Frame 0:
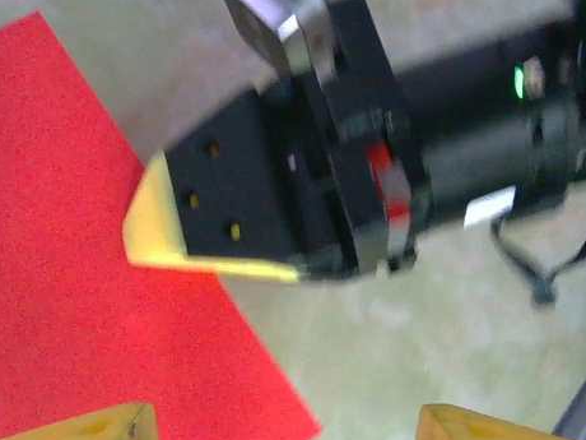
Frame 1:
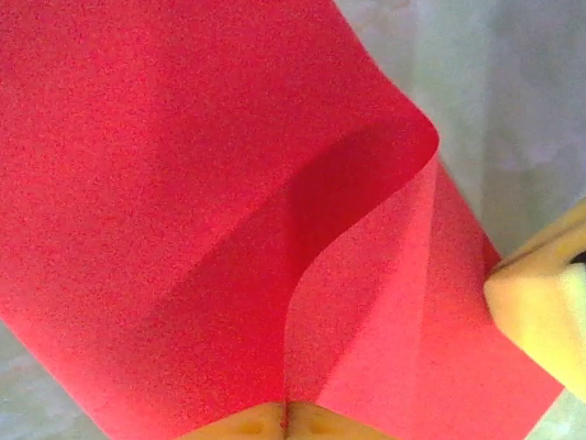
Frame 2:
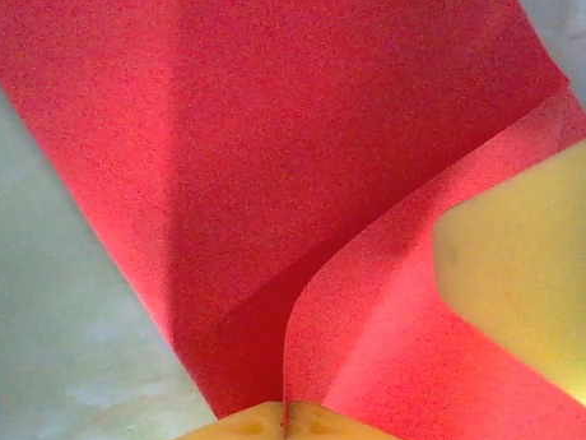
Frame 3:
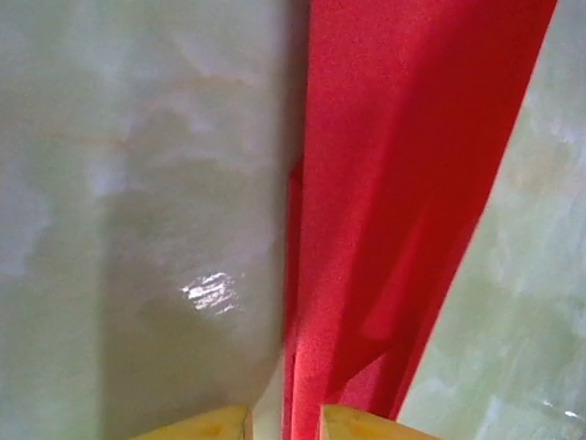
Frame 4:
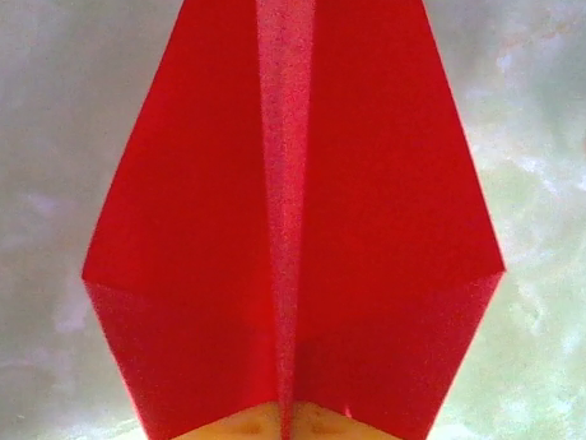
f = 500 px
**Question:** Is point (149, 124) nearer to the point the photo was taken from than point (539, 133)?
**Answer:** Yes

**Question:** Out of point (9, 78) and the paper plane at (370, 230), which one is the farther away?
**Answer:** point (9, 78)

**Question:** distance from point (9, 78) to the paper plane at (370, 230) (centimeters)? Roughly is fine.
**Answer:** 9

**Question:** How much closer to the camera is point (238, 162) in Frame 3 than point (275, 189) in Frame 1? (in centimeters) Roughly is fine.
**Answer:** 3

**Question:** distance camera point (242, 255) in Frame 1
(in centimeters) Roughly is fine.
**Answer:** 11

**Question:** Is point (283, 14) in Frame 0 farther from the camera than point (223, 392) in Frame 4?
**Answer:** Yes

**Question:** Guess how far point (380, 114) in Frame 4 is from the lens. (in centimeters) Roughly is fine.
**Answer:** 9

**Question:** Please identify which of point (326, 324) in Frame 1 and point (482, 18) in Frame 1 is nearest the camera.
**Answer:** point (326, 324) in Frame 1

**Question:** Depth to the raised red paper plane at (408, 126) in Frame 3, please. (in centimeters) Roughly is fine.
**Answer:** 11

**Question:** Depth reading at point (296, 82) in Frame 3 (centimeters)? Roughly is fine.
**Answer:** 9

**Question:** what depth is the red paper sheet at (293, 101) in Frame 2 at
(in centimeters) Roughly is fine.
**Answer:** 9

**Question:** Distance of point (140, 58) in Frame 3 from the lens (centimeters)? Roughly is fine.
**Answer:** 7

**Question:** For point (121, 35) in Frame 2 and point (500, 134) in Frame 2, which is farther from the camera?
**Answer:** point (500, 134) in Frame 2

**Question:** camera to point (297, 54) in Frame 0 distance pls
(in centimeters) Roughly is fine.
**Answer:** 19

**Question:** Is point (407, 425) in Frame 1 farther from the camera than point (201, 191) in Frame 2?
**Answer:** Yes

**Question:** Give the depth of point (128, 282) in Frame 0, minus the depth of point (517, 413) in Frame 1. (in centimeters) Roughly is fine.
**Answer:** 8

